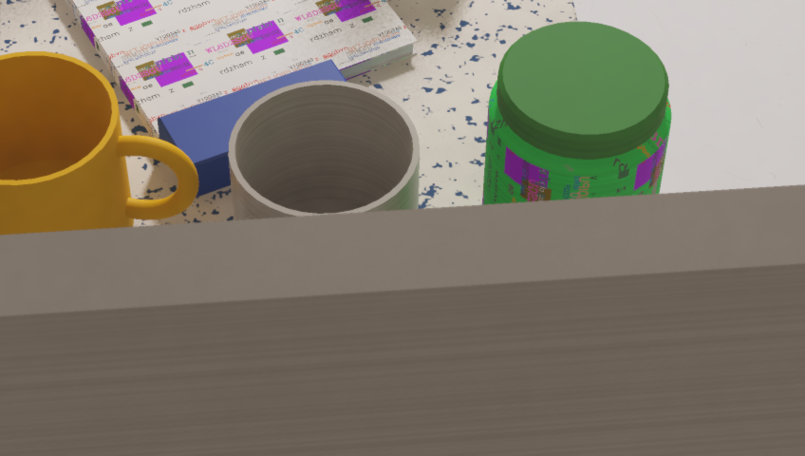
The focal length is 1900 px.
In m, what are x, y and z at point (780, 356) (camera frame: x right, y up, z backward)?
(0.076, -0.026, -0.383)

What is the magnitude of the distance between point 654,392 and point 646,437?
0.052 feet

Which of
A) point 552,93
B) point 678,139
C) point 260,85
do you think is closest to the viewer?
point 552,93

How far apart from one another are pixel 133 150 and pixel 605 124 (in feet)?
0.769

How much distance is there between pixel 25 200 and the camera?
0.874m

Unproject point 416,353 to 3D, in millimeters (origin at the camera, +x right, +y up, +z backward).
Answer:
(3, -25, -371)

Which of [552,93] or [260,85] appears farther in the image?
[260,85]

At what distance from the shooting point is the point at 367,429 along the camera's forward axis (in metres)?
0.389

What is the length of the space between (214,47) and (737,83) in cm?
103.7

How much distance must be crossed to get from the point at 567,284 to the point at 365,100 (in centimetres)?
54.9

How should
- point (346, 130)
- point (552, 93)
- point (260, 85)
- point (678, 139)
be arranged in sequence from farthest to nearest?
1. point (678, 139)
2. point (260, 85)
3. point (346, 130)
4. point (552, 93)

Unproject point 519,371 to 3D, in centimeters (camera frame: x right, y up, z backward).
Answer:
(2.3, -2.9, -37.9)

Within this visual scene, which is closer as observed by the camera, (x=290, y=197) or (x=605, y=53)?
(x=605, y=53)

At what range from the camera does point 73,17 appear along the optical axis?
41.51 inches

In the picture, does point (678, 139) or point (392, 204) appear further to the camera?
point (678, 139)

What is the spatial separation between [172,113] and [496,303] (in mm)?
628

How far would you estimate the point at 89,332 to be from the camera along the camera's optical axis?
0.357m

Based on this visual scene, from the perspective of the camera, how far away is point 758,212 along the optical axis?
370 millimetres

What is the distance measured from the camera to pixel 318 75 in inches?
38.99

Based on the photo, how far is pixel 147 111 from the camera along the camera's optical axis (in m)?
0.993

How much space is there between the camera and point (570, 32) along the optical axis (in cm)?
83.4

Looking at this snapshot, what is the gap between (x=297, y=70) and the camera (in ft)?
3.257

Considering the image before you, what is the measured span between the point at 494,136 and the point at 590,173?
4.8cm
